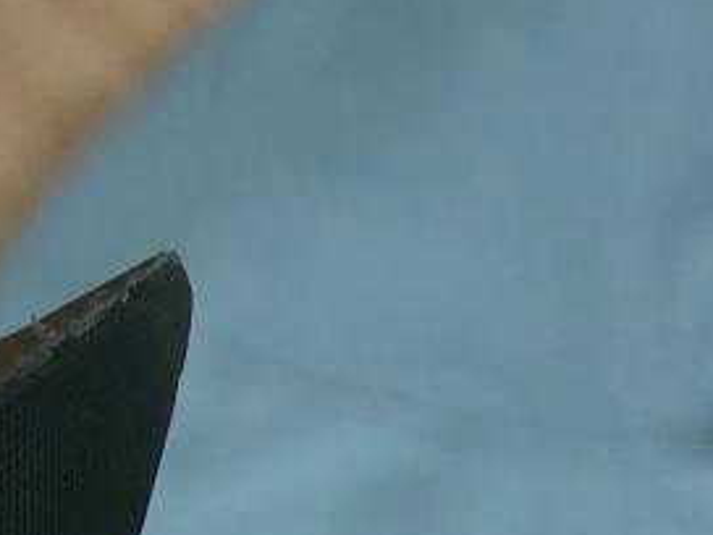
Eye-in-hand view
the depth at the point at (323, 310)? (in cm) It's roughly 28.1 cm from the lens.
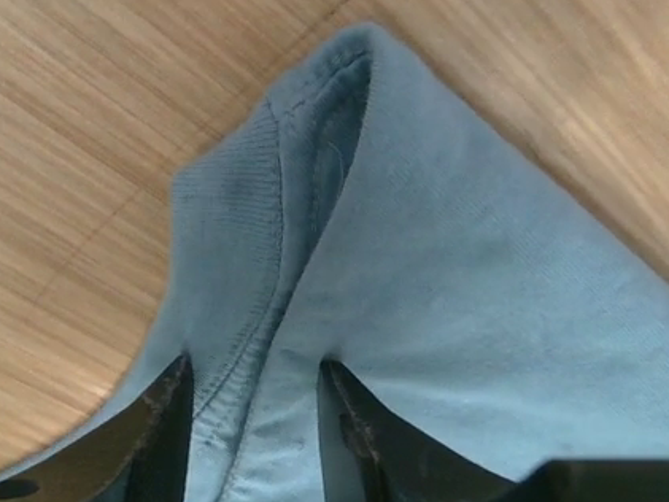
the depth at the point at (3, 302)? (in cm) It's roughly 13.2 cm from the lens.
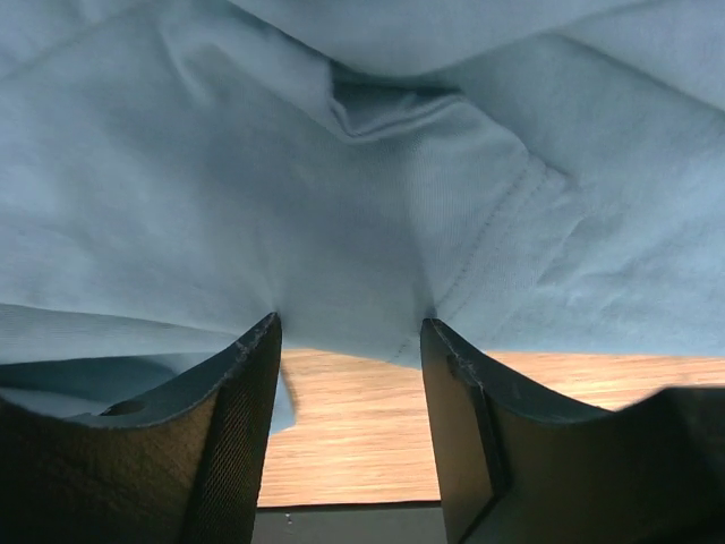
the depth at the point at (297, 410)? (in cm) It's roughly 20.7 cm from the lens.
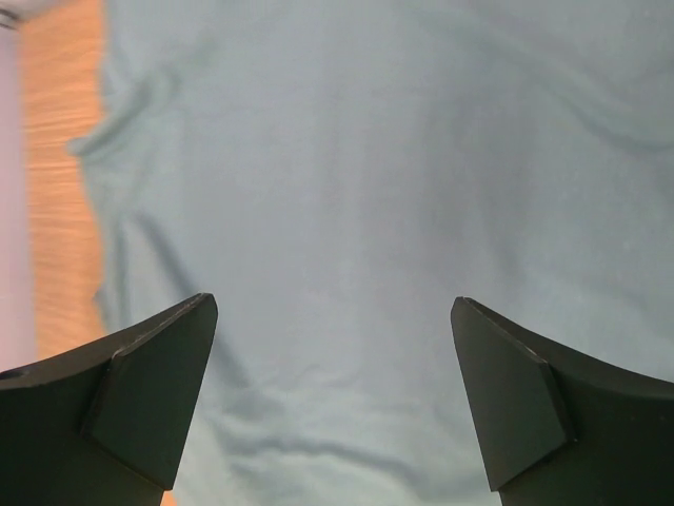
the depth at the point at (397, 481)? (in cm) It's roughly 34.3 cm from the lens.
